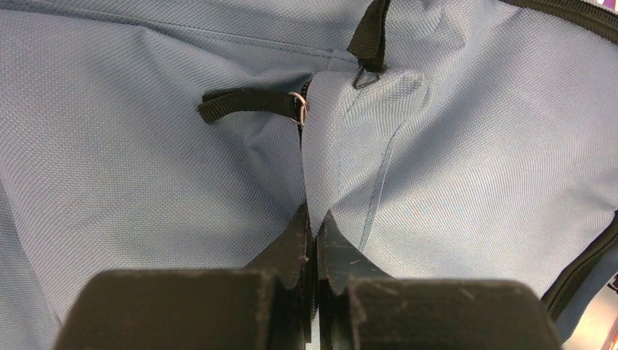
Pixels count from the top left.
From the camera's point of view, which is nearer: point column 542, row 90 or point column 178, row 94?
Answer: point column 178, row 94
Could you check if point column 339, row 188 is closer to the camera than 30 cm?
Answer: yep
What depth would a depth sensor at the camera report for point column 269, row 137?
Answer: 14.3 cm
Where along the depth axis is point column 116, row 114, counting from the camera?
Answer: 12.6 cm
How far does point column 471, row 16 lie from the point of view of this shot?
Answer: 14.2 cm
